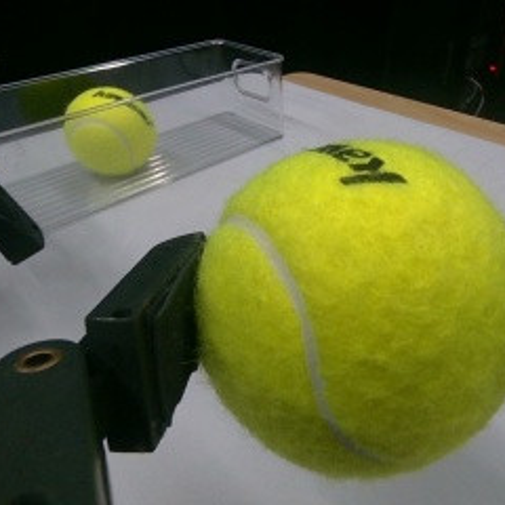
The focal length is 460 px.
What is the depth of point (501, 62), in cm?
177.5
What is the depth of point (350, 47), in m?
1.33
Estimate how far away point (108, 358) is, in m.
0.06
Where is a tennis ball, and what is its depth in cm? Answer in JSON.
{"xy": [110, 131], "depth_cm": 30.9}
